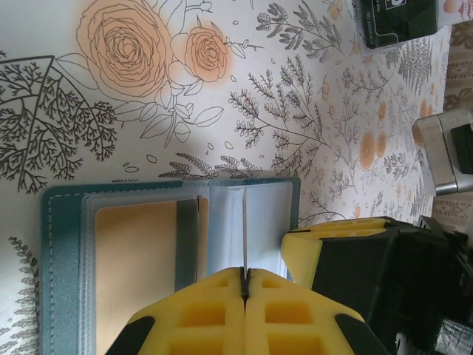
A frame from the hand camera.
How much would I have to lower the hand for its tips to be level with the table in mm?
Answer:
~60 millimetres
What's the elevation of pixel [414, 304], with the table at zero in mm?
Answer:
~91 millimetres
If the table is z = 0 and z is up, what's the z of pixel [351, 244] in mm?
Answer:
~62 millimetres
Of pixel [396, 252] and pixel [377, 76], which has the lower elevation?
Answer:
pixel [377, 76]
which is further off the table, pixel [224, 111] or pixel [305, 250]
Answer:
pixel [305, 250]
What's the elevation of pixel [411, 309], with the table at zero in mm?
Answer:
~90 millimetres
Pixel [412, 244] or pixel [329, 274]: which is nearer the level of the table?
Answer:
pixel [329, 274]
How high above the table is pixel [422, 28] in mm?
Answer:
~47 millimetres
